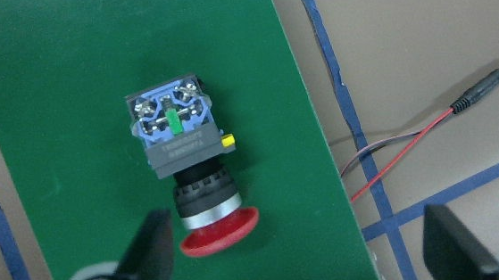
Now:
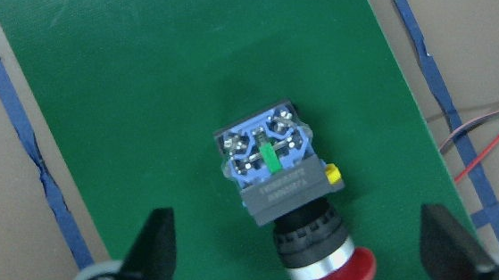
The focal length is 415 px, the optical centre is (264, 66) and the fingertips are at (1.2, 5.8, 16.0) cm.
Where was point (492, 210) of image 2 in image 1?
[388, 222]
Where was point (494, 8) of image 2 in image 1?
[402, 50]
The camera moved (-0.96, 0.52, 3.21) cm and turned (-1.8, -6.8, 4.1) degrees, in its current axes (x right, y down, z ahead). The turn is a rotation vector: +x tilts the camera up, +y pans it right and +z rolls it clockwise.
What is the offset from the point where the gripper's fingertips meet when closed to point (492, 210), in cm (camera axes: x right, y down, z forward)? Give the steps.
In image 1: (388, 222)
Lens distortion: small
Without the rotation = (388, 222) rotated by (1.8, 6.8, -4.1) degrees = (453, 203)
Parallax in x = 453 - 492 = -39 px
Pixels from centre = 453 - 264 = 189 px
Depth = (focal length · move right - pixels from centre · move ahead) / parallax = (415 · (-0.96) - 189 · 3.21) / (-39) = (-398.4 - 606.69) / (-39) = -1005.09 / (-39) = 25.8 cm
Right of the camera = (x - centre x) · depth / focal length = (492 - 264) · 25.8 / 415 = 14.2 cm
Down from the camera = (y - centre y) · depth / focal length = (210 - 66) · 25.8 / 415 = 9.0 cm
From the fingertips = (right, down, depth) - fingertips = (14.2, 9.0, 25.8) - (1.2, 5.8, 16.0) = (13.0, 3.2, 9.8) cm
If I closed now, would that point be between the fingertips? no
